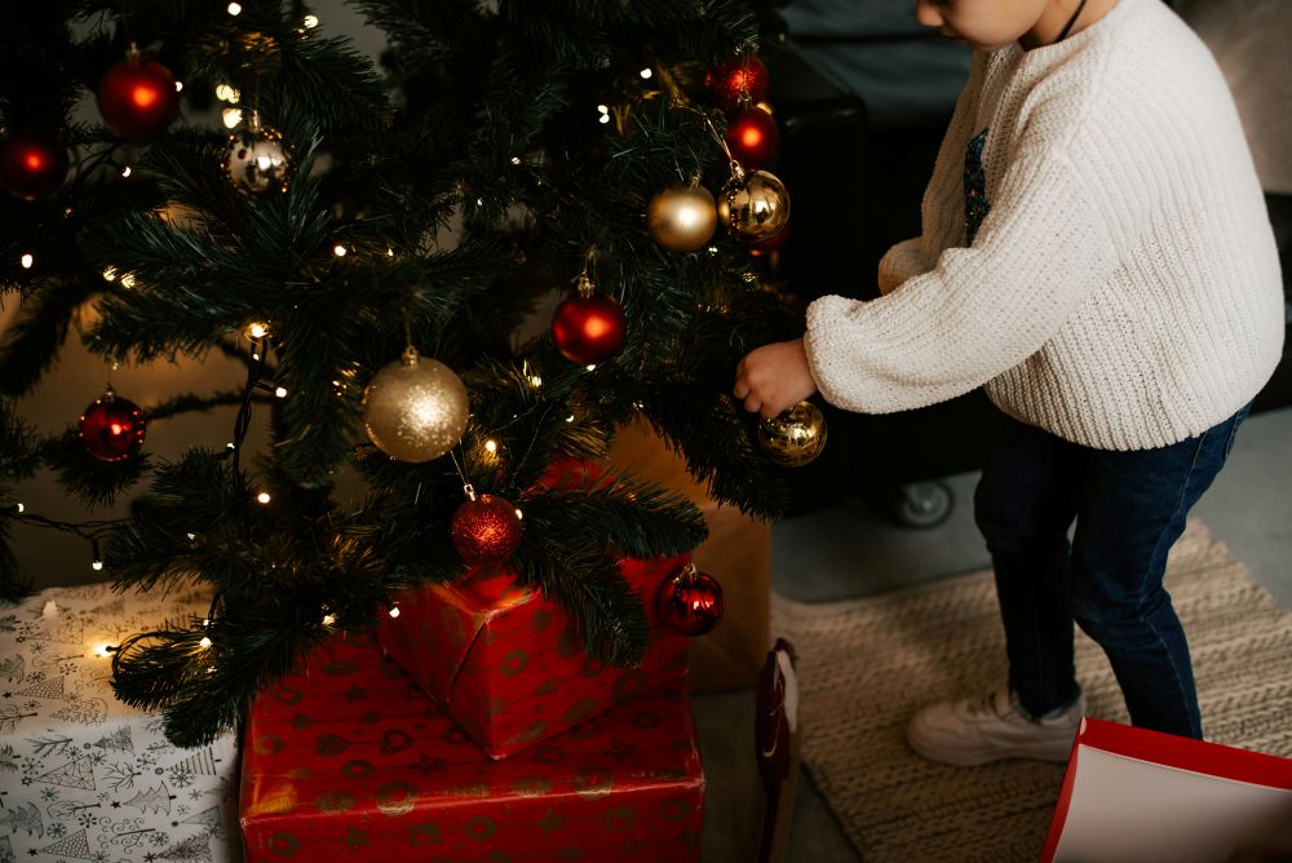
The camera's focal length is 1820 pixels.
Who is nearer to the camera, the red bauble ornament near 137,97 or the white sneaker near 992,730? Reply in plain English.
The red bauble ornament, I think.
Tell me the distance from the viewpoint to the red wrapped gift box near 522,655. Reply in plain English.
It's roughly 162 centimeters from the lens.
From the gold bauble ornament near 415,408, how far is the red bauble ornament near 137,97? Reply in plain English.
Close to 31 centimeters.
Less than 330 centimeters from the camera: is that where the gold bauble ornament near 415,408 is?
Yes.
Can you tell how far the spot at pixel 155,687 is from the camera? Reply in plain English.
About 154 centimeters from the camera.
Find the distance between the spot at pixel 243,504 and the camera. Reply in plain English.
Maybe 161 centimeters.
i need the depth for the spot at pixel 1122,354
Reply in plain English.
The depth is 152 centimeters.
